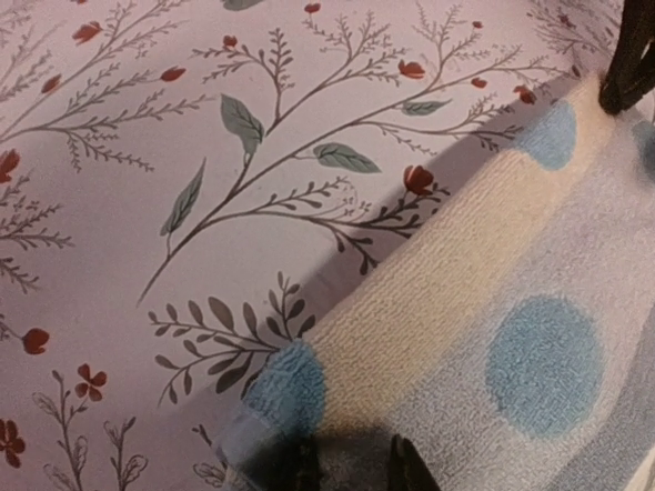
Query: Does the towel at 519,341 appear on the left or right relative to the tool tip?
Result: Easy: right.
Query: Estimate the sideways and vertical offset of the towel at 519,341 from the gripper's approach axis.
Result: The gripper should go 4.9 centimetres right and 2.1 centimetres up.
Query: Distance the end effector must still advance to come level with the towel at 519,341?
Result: The towel at 519,341 is 2.1 centimetres ahead.
